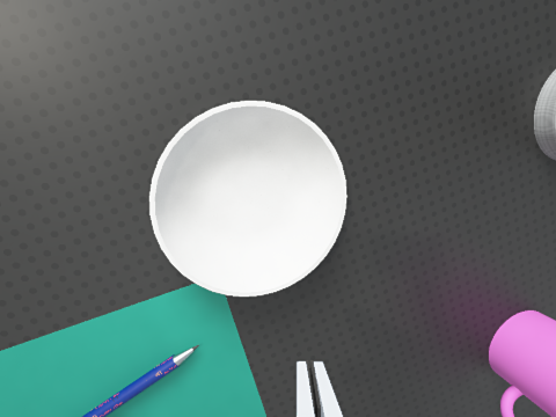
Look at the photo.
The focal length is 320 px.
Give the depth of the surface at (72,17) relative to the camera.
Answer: It's roughly 0.185 m from the lens.
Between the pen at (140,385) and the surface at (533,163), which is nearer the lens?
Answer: The pen at (140,385) is in front.
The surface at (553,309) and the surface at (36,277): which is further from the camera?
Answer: The surface at (553,309), I'd say.
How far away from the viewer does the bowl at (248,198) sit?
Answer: That's 0.233 m.
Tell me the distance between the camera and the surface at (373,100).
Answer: The depth is 0.245 m.
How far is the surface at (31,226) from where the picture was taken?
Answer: I'd say 0.204 m.
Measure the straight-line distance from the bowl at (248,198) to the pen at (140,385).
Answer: approx 0.162 m
